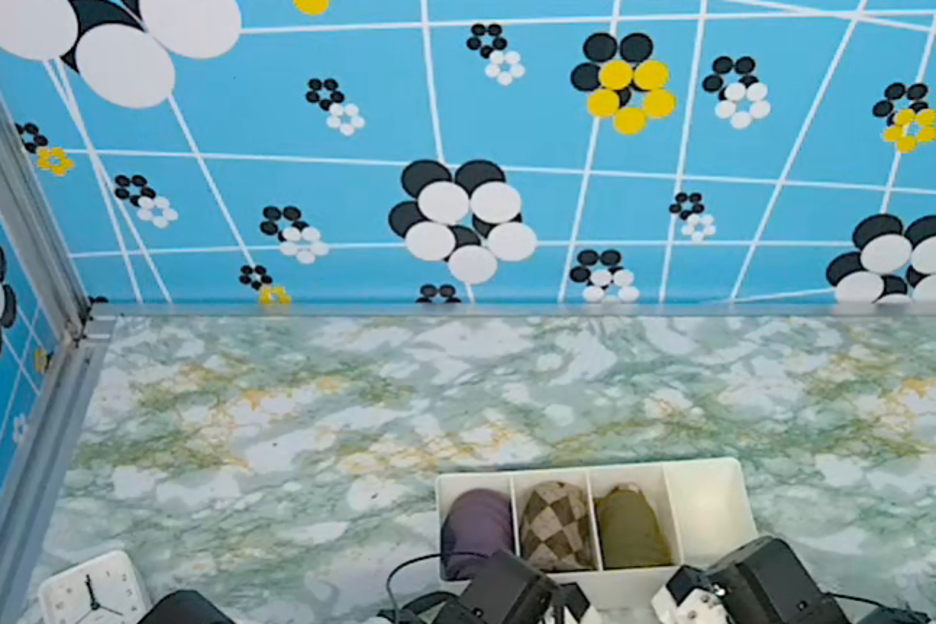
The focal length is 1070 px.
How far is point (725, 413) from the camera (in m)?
1.133
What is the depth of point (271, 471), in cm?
109.4
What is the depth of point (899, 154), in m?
1.113
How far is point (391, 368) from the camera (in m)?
1.174
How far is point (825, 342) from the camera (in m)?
1.197
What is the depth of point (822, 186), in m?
1.130
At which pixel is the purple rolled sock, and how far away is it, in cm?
(480, 526), 98.2 cm
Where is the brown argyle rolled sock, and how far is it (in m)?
(555, 516), 0.982 m
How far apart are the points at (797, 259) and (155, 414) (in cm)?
73.4
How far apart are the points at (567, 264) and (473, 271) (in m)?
0.109
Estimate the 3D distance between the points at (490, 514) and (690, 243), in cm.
41.6
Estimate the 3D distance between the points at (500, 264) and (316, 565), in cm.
41.5
